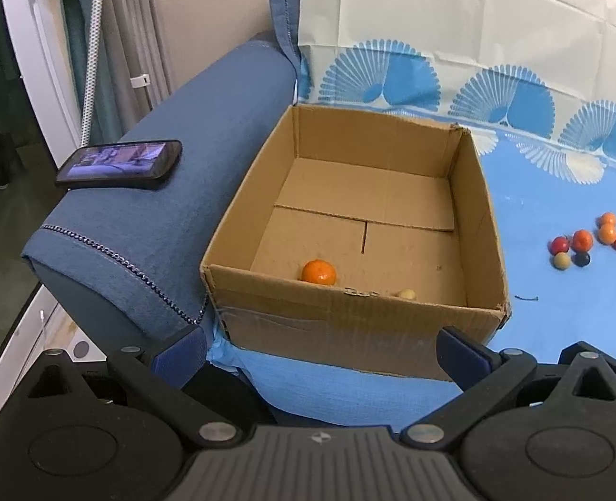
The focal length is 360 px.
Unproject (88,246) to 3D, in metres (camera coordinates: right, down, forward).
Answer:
(-0.207, -0.002, 0.287)

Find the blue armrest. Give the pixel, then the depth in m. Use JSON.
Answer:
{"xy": [181, 173], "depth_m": 0.377}

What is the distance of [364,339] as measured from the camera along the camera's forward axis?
1.069 ft

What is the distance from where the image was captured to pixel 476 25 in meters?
0.57

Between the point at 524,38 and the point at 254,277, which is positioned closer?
the point at 254,277

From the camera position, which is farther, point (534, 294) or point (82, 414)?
point (534, 294)

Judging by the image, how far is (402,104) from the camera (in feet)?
2.36

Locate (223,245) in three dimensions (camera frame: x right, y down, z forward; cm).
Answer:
(-8.5, -0.4, 34.6)

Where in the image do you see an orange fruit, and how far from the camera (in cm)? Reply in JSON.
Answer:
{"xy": [318, 271], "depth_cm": 38.9}

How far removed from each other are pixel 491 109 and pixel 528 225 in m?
0.32

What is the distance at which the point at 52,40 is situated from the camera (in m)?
0.67

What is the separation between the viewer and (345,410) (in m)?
0.34

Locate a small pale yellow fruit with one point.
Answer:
[407,294]

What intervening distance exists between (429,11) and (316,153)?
0.41 m

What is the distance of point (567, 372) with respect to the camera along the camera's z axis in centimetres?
7.2

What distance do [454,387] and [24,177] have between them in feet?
4.21

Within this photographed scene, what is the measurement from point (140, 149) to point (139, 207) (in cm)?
8.6

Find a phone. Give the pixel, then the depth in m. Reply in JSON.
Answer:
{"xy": [119, 164], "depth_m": 0.352}

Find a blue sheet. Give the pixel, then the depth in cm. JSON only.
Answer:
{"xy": [595, 315], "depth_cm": 38.1}

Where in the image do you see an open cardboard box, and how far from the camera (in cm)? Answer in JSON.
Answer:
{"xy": [479, 210], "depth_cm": 39.1}

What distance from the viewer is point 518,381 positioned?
0.07 metres

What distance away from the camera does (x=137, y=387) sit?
0.07 m

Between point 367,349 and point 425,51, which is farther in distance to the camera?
point 425,51
